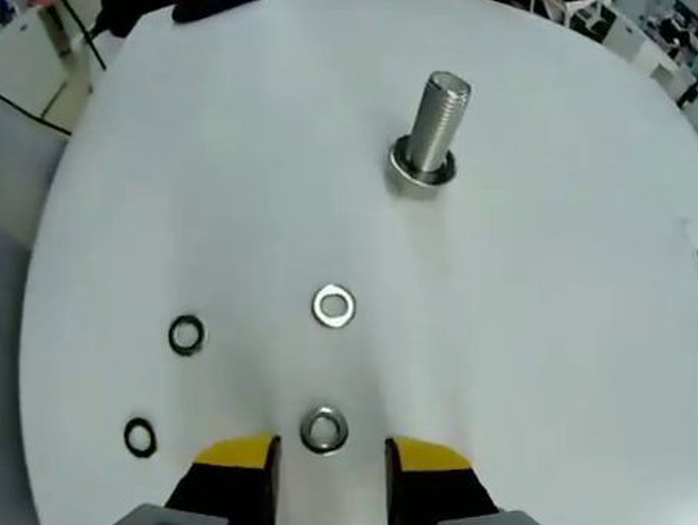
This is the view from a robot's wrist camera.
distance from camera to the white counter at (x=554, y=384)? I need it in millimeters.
Depth: 130 mm.

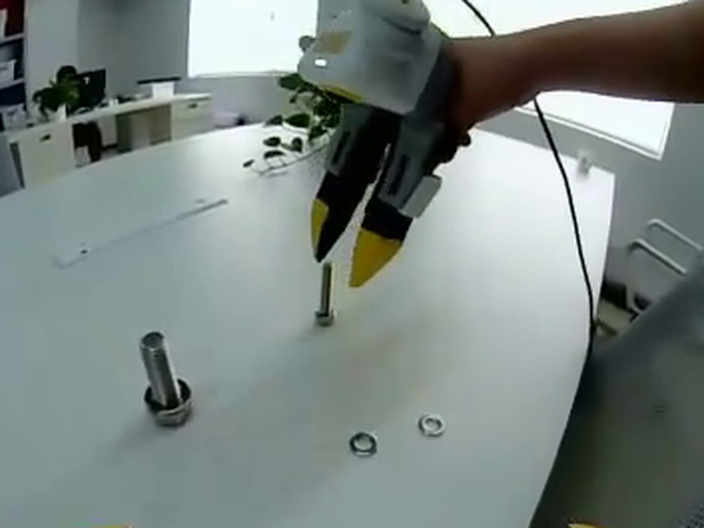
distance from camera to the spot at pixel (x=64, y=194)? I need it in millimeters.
Depth: 749 mm.

